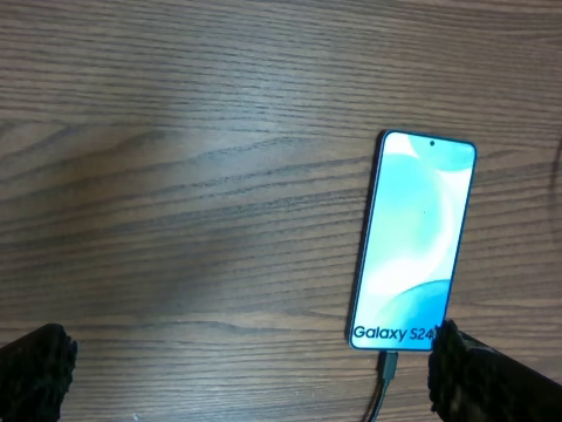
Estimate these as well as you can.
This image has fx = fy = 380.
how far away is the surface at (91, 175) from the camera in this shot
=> 22cm
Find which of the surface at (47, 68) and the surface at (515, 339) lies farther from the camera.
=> The surface at (515, 339)
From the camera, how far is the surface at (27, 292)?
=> 22cm
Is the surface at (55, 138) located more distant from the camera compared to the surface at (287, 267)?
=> No
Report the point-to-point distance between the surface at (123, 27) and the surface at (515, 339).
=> 38cm
